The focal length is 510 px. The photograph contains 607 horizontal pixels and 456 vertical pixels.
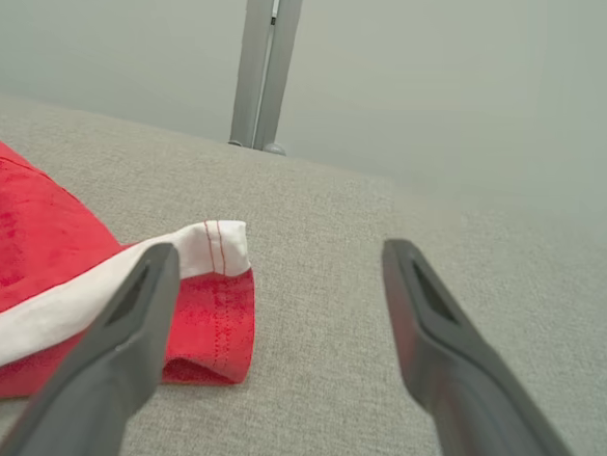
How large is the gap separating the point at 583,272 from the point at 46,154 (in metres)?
0.433

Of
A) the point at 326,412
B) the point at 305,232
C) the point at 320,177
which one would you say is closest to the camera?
the point at 326,412

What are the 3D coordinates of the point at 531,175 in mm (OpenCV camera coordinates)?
(347, -81, 812)

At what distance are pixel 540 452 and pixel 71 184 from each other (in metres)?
0.349

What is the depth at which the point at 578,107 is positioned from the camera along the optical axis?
757 mm

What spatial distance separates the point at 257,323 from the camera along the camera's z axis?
0.280 metres

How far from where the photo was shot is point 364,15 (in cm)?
72.0

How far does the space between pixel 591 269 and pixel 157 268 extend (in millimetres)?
429

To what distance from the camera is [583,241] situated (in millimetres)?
486

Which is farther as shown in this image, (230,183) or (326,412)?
(230,183)

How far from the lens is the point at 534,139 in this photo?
0.785 m

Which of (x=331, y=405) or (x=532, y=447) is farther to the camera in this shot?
(x=331, y=405)

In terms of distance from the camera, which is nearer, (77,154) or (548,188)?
(77,154)

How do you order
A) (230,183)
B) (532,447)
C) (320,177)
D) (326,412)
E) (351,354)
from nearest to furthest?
(532,447) < (326,412) < (351,354) < (230,183) < (320,177)

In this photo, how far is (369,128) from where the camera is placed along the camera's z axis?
80.2 cm

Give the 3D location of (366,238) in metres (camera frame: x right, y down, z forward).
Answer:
(0.045, 0.008, 0.381)

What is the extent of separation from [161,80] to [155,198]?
0.478 m

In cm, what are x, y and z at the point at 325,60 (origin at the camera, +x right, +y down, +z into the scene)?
(3.1, -24.6, 75.6)

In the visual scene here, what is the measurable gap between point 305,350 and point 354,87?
57.5 centimetres

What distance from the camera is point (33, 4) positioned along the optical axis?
727 mm

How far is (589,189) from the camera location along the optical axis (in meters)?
0.815

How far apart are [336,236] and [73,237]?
186 millimetres

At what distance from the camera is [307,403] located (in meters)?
0.248
